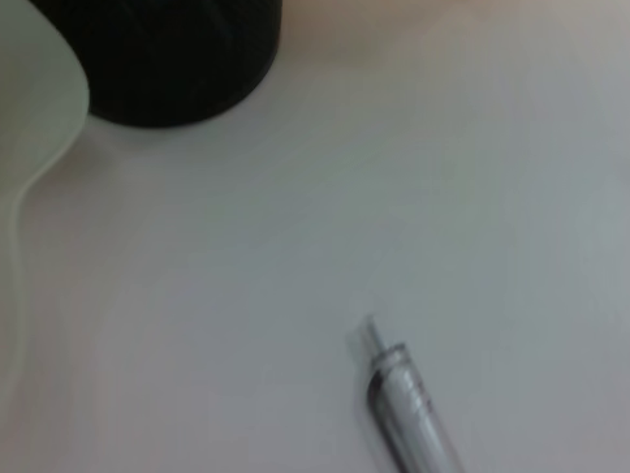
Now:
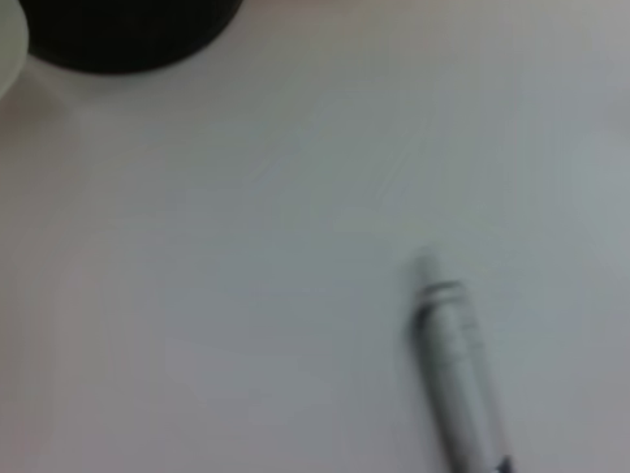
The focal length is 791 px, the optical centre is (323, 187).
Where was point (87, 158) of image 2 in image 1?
[132, 204]
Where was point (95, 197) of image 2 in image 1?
[139, 240]
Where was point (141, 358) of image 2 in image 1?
[179, 389]
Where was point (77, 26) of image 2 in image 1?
[126, 85]
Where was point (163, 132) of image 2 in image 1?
[201, 180]
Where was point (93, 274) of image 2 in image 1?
[136, 310]
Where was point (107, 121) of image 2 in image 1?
[150, 171]
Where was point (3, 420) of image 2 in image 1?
[52, 445]
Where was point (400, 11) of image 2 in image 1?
[419, 69]
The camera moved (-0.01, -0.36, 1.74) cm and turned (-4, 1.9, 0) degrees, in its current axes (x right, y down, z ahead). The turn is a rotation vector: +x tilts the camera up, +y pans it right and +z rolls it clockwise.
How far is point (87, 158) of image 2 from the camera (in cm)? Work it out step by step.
Match in image 1: (132, 204)
Lens distortion: small
Without the rotation = (132, 204) rotated by (4, -1.9, 0) degrees = (104, 149)
Shift in x = 104 - 87 = 17 px
Pixels from centre = 104 - 323 = -219 px
Depth = (focal length · move right - pixels from centre · move ahead) / shift = (791 · (-0.01) - (-219) · 1.74) / 17 = (-7.91 - (-381.06)) / 17 = 373.15 / 17 = 21.9 cm
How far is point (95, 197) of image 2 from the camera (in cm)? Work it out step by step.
Match in image 1: (139, 240)
Lens distortion: small
Without the rotation = (139, 240) rotated by (4, -1.9, 0) degrees = (112, 185)
Shift in x = 112 - 95 = 17 px
Pixels from centre = 112 - 323 = -211 px
Depth = (focal length · move right - pixels from centre · move ahead) / shift = (791 · (-0.01) - (-211) · 1.74) / 17 = (-7.91 - (-367.14)) / 17 = 359.23 / 17 = 21.1 cm
